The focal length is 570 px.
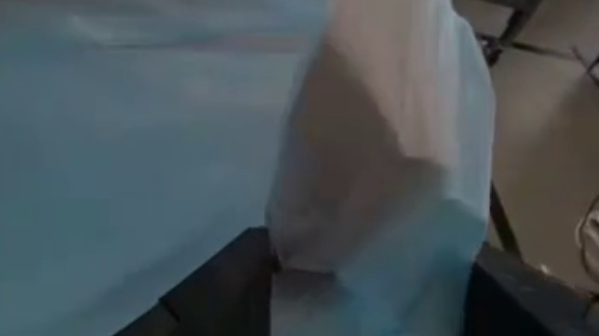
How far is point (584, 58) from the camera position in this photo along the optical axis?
315.3 cm

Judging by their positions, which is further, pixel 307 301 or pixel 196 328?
pixel 307 301

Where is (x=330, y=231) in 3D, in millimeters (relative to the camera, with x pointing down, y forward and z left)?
(11, 98, -5)

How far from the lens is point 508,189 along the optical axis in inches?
86.07

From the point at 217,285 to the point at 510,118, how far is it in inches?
104.18

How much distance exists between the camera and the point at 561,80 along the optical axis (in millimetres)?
2912

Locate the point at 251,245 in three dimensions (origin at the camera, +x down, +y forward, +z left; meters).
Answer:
(0.013, 0.092, 0.008)

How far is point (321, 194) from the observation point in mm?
97

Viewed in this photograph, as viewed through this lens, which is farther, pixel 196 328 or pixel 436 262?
pixel 436 262

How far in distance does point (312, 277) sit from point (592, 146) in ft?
9.19

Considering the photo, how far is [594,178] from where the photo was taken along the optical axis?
93.78 inches

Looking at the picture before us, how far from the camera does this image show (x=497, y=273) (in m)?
0.08

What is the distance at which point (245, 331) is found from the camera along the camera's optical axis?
0.08 meters

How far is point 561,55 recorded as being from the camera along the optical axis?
3129 mm

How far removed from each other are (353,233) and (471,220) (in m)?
0.02

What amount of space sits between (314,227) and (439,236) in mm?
21

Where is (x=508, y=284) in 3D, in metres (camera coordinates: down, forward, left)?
(0.016, 0.076, -0.028)

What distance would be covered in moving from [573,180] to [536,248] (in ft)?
1.68

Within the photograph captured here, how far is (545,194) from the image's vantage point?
222.3 cm
